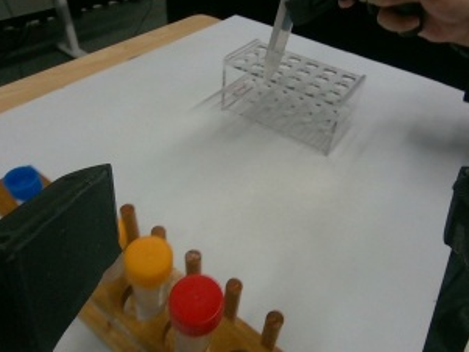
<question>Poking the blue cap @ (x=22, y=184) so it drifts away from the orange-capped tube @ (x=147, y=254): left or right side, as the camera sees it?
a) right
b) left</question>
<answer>a) right</answer>
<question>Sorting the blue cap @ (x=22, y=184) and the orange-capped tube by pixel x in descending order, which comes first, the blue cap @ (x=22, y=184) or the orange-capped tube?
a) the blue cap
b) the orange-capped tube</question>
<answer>b) the orange-capped tube</answer>
